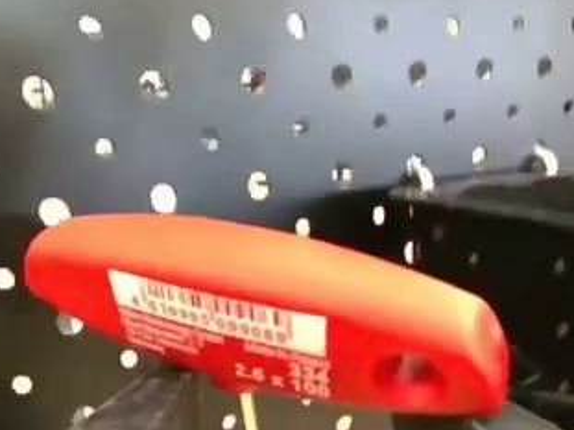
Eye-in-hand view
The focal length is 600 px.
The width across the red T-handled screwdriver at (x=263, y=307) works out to 2.4 cm.
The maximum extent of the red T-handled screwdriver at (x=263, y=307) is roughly 7.1 cm.
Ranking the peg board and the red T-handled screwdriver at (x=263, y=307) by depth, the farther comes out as the peg board.
